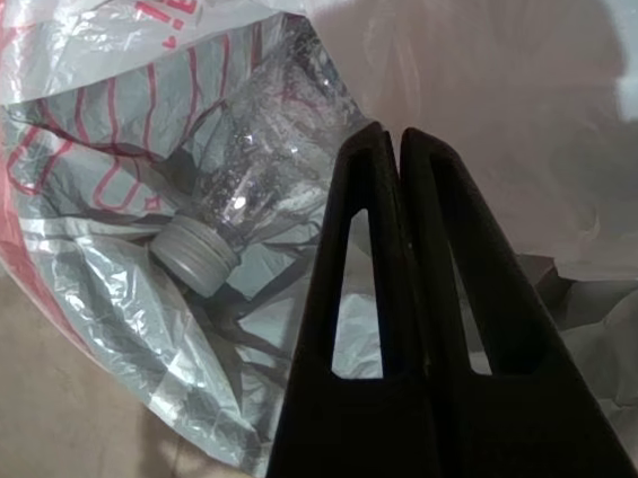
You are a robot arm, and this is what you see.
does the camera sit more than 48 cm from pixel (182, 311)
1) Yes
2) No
2)
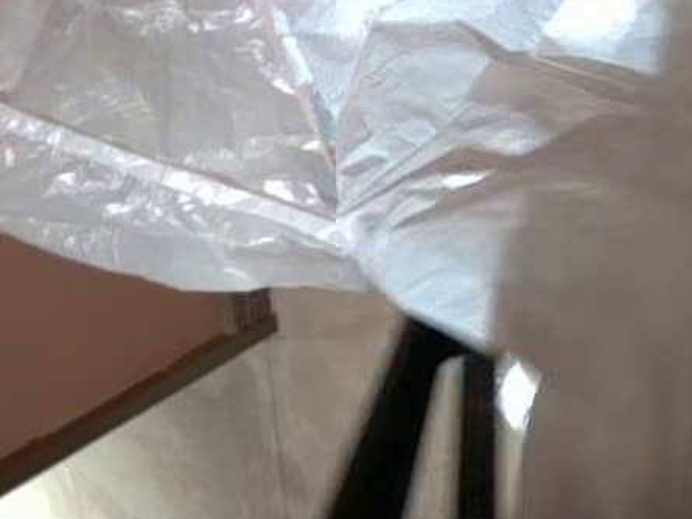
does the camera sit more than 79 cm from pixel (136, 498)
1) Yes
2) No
1)
